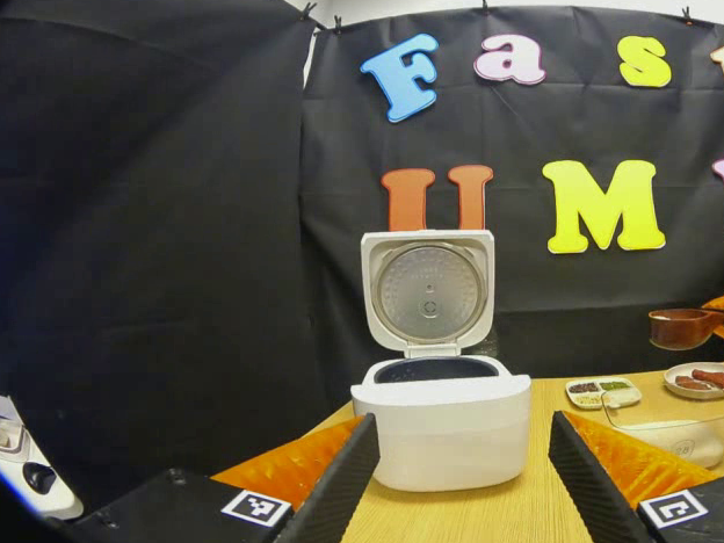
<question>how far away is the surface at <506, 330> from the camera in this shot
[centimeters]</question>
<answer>91 cm</answer>
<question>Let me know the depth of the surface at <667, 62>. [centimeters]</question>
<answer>68 cm</answer>
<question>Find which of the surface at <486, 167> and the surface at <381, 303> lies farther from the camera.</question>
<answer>The surface at <486, 167></answer>
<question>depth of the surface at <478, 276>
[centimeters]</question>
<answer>62 cm</answer>
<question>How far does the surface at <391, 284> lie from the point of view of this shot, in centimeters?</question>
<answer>64 cm</answer>
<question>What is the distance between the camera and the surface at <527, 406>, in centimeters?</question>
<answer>37 cm</answer>
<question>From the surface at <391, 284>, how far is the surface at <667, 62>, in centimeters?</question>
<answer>115 cm</answer>
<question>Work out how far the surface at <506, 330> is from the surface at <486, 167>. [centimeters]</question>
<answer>51 cm</answer>
